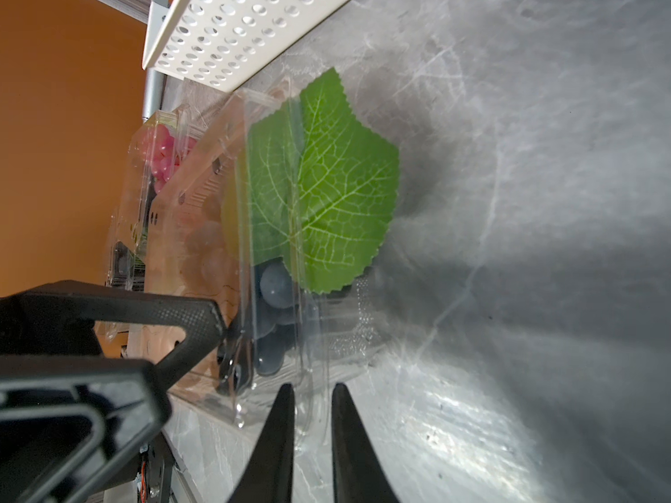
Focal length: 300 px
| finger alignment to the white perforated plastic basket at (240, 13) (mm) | 51 to the left / 119 up |
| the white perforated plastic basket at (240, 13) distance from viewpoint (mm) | 203 |
